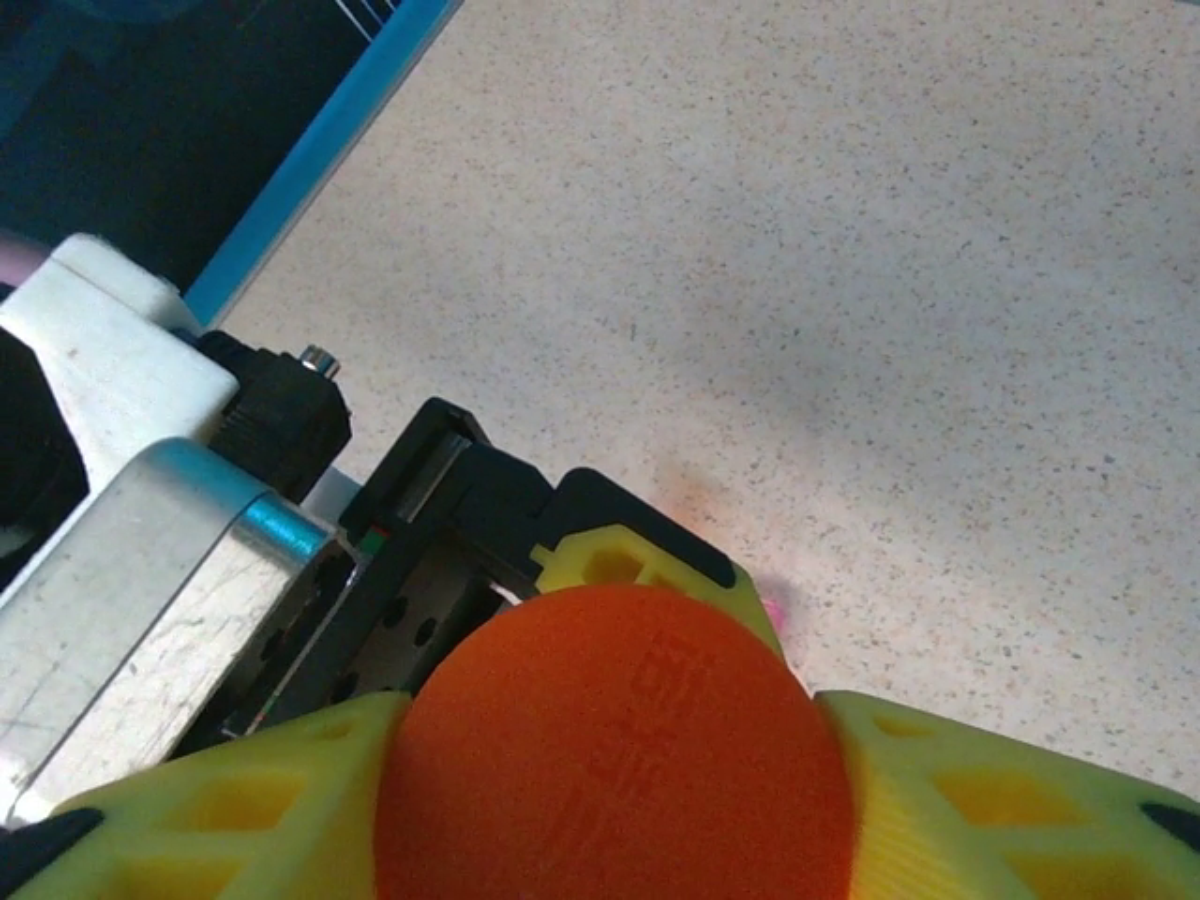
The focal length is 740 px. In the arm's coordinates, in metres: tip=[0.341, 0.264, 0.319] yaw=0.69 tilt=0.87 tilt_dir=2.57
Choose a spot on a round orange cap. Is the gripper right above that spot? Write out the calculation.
Round orange cap: at (610, 750)
Where the gripper would land: (613, 730)
Offset right in the image ≈ 0.007 m
Offset up in the image ≈ -0.002 m
Image right, in the arm's axes = (cos(yaw), sin(yaw)) = (cos(0.69), sin(0.69)) = (0.771, 0.637)
Image up, in the arm's axes = (-sin(yaw), cos(yaw)) = (-0.637, 0.771)
Move = offset right · image right + offset up · image up = 0.007 · (0.771, 0.637) + (-0.002) · (-0.637, 0.771) = (0.007, 0.003) m
Goal = tip + move = (0.341, 0.264) + (0.007, 0.003) = (0.348, 0.267) m
Length of the move = √(0.007² + 0.003²) = 0.008 m
Lined up (within 0.02 m)? 0.008 < 0.02, so yes
